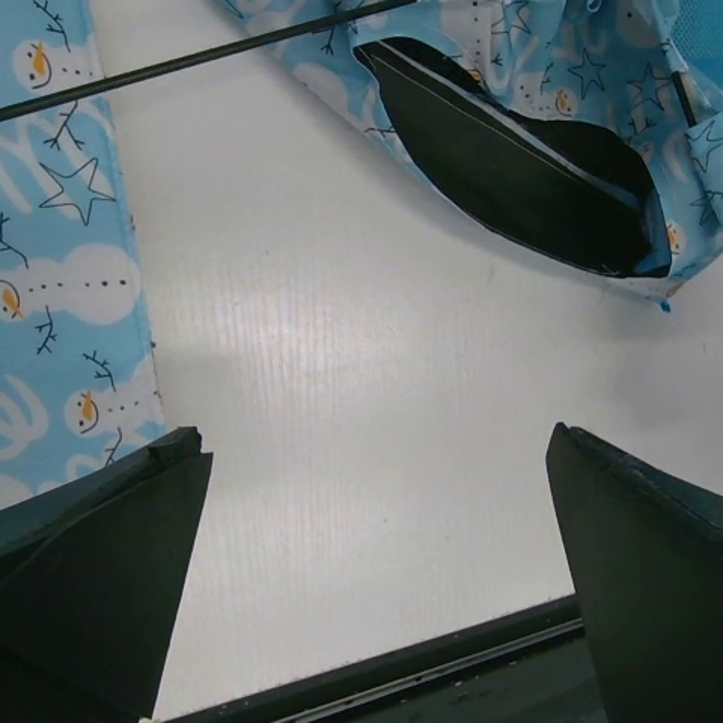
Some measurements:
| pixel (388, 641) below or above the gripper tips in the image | below |
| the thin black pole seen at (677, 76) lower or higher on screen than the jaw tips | higher |
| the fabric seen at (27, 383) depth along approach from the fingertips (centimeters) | 7 |
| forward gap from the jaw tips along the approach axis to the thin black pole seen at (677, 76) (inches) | 10 |
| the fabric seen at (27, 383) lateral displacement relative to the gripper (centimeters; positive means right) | -15 |
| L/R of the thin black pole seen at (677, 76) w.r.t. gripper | right |
